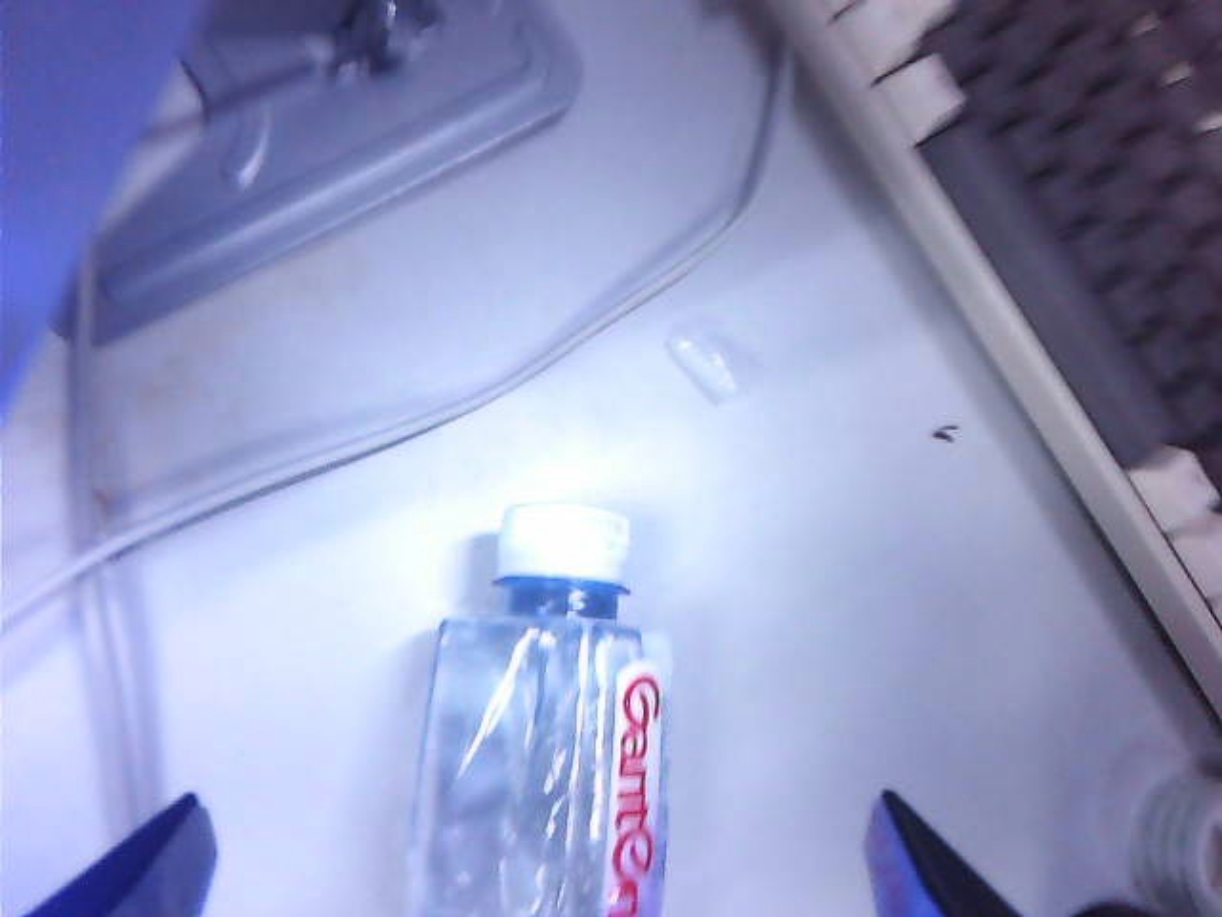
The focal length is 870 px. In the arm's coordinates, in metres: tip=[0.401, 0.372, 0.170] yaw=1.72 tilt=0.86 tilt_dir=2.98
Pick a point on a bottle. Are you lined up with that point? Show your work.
Bottle: pixel (545, 746)
Where the gripper would land, going straight down: (433, 737)
Error right in the picture ≈ 0.021 m
Error up in the picture ≈ -0.001 m
Picture right, in the arm's axes = (cos(yaw), sin(yaw)) = (cos(1.72), sin(1.72)) = (-0.149, 0.989)
Picture up, in the arm's axes = (-sin(yaw), cos(yaw)) = (-0.989, -0.149)
Move = error right × picture right + error up × picture up = 0.021 × (-0.149, 0.989) + (-0.001) × (-0.989, -0.149) = (-0.002, 0.021) m
Goal = tip + move = (0.401, 0.372) + (-0.002, 0.021) = (0.399, 0.393) m
Distance to move = √((-0.002)² + 0.021²) = 0.021 m
Lined up (within 0.02 m)? 0.021 ≥ 0.02, so no
